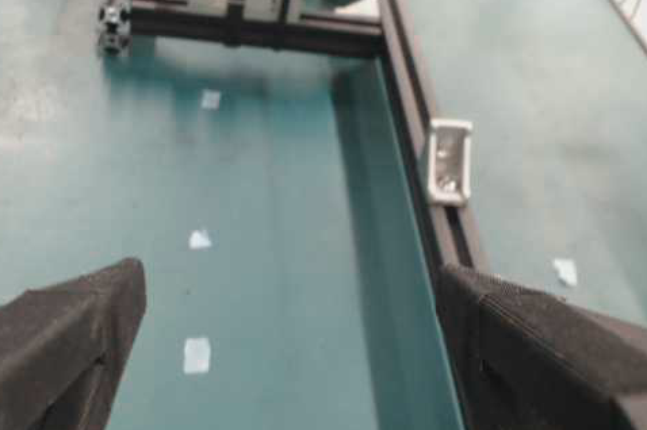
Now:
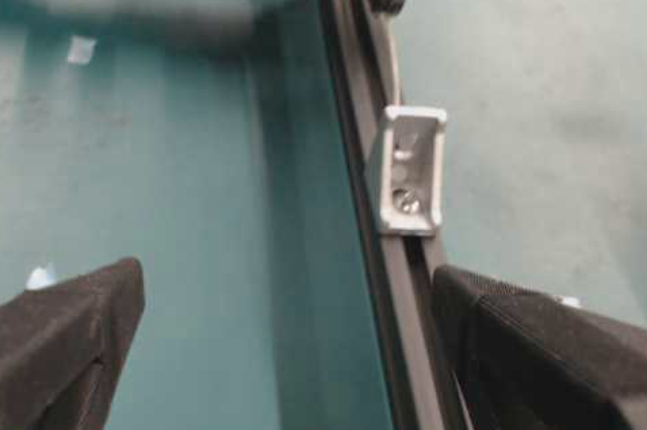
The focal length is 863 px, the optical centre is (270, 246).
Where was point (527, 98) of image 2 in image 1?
[540, 132]
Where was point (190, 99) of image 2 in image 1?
[289, 132]
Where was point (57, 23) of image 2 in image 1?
[192, 81]
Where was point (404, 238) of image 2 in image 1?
[445, 207]
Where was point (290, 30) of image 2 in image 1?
[360, 86]
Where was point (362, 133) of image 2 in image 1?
[414, 142]
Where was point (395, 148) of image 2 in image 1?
[438, 148]
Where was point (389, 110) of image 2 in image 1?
[432, 121]
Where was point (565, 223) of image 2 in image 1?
[566, 215]
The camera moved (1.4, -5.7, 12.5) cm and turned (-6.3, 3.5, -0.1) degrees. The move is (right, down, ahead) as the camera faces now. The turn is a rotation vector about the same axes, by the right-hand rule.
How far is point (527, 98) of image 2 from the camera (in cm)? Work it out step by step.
Same point in image 1: (540, 132)
Lens distortion: small
With the camera's turn undone = (540, 132) rotated by (6.3, -3.5, 0.1) degrees = (488, 37)
Shift in y = 37 - 98 = -61 px
Pixels from centre = 37 - 246 = -209 px
Depth = (focal length * move down - pixels from centre * move ahead) / shift = (863 * (-5.7) - (-209) * 12.5) / (-61) = (-4919.1 - (-2612.5)) / (-61) = -2306.6 / (-61) = 37.8 cm
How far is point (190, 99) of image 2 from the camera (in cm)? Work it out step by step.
Same point in image 1: (289, 132)
Lens distortion: small
With the camera's turn undone = (289, 132) rotated by (6.3, -3.5, 0.1) degrees = (236, 33)
Shift in y = 33 - 99 = -66 px
Pixels from centre = 33 - 246 = -213 px
Depth = (focal length * move down - pixels from centre * move ahead) / shift = (863 * (-5.7) - (-213) * 12.5) / (-66) = (-4919.1 - (-2662.5)) / (-66) = -2256.6 / (-66) = 34.2 cm
